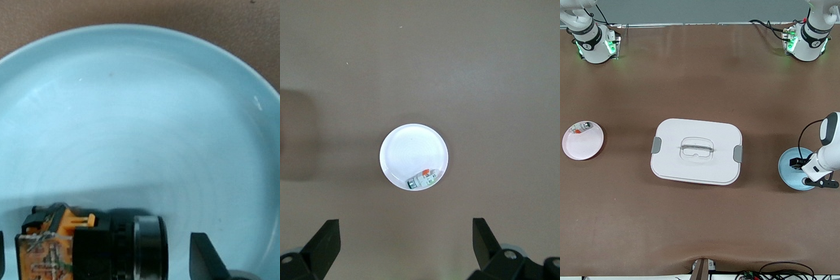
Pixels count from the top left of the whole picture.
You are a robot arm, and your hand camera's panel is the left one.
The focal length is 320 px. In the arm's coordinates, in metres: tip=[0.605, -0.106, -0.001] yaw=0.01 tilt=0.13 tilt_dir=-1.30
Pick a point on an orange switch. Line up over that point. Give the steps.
Orange switch: at (89, 261)
Going straight down, the gripper lands at: (96, 249)
Error right in the picture ≈ -0.002 m
Error up in the picture ≈ 0.011 m, ignoring height (the point only appears below the landing spot because of the viewpoint)
Picture right, in the arm's axes = (cos(yaw), sin(yaw)) = (cos(0.01), sin(0.01)) = (1.000, 0.010)
Picture up, in the arm's axes = (-sin(yaw), cos(yaw)) = (-0.010, 1.000)
Move = error right × picture right + error up × picture up = -0.002 × (1.000, 0.010) + 0.011 × (-0.010, 1.000) = (-0.002, 0.011) m
Goal = tip + move = (0.605, -0.106) + (-0.002, 0.011) = (0.603, -0.095) m
Length of the move = √((-0.002)² + 0.011²) = 0.011 m
Lined up before moving (within 0.02 m)? 0.011 < 0.02, so yes
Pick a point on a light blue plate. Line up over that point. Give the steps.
Light blue plate: at (122, 119)
Going straight down, the gripper lands at: (96, 249)
Error right in the picture ≈ 0.014 m
Error up in the picture ≈ 0.069 m
Picture right, in the arm's axes = (cos(yaw), sin(yaw)) = (cos(0.01), sin(0.01)) = (1.000, 0.010)
Picture up, in the arm's axes = (-sin(yaw), cos(yaw)) = (-0.010, 1.000)
Move = error right × picture right + error up × picture up = 0.014 × (1.000, 0.010) + 0.069 × (-0.010, 1.000) = (0.013, 0.069) m
Goal = tip + move = (0.605, -0.106) + (0.013, 0.069) = (0.618, -0.037) m
Length of the move = √(0.013² + 0.069²) = 0.070 m
Lined up before moving (within 0.02 m)? 0.070 ≥ 0.02, so no
